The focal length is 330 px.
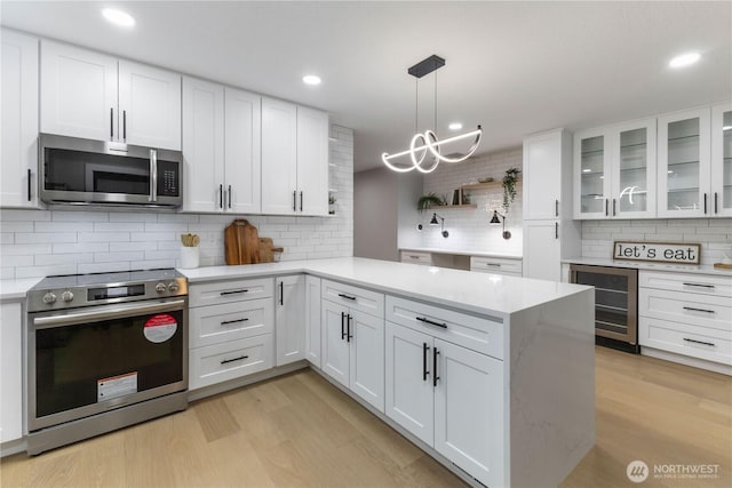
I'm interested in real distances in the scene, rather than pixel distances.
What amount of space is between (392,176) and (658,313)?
13.8 feet

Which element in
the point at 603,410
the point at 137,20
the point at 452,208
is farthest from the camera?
the point at 452,208

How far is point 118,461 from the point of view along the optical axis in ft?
5.99

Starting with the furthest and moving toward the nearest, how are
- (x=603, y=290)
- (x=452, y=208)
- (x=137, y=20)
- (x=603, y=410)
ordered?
(x=452, y=208), (x=603, y=290), (x=603, y=410), (x=137, y=20)

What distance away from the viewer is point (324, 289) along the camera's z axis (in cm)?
264

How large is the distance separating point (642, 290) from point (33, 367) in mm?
4913

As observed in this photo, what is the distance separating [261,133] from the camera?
302 centimetres

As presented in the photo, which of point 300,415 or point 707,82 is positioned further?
point 707,82

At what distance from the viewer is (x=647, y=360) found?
3.27m

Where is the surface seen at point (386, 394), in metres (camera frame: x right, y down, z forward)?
(0.12, 0.93, 2.04)

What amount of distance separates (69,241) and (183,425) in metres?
1.57

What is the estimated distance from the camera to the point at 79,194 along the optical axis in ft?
7.12

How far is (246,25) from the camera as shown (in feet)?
6.58

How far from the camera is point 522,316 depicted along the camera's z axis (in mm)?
1409

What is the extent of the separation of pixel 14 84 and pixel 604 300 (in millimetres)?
5346

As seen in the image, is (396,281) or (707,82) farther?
(707,82)

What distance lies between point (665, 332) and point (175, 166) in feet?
15.4

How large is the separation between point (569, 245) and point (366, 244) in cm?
369

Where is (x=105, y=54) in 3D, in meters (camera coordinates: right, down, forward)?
(-1.83, -1.34, 2.33)

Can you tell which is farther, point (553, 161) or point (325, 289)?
point (553, 161)

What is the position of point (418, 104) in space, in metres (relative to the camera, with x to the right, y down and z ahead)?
(0.50, -1.35, 3.21)

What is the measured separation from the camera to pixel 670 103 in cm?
316

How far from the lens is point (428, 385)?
68.8 inches
